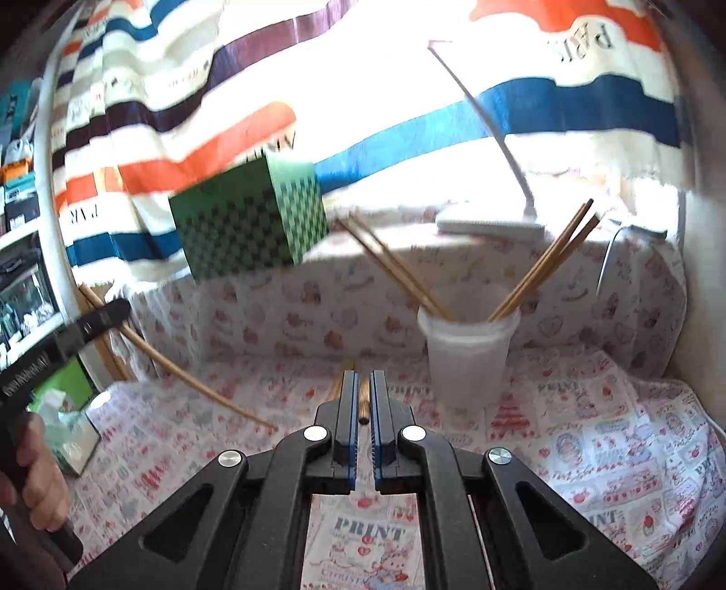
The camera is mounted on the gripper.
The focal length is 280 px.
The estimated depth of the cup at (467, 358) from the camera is two hundred twenty-six millimetres.
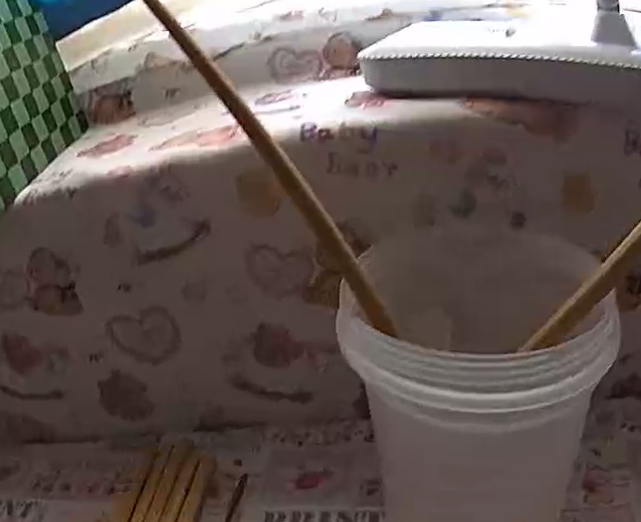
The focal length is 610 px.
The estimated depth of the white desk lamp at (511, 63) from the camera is two hundred twenty-six millimetres.
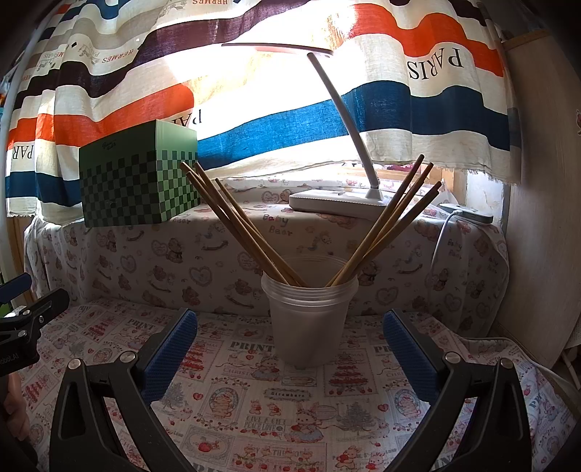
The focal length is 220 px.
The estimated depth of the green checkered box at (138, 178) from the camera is two hundred twenty-five millimetres.
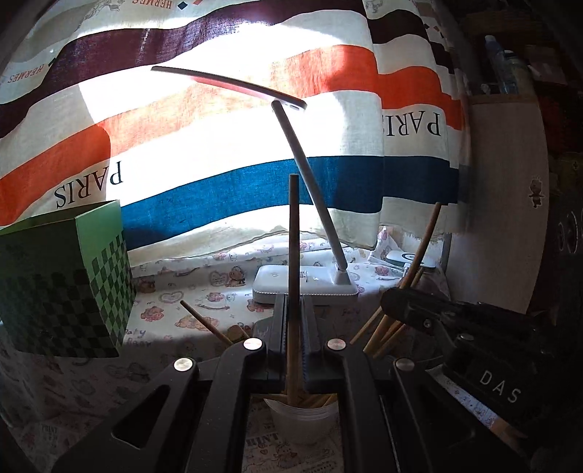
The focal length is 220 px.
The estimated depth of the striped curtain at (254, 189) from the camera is three hundred five millimetres.
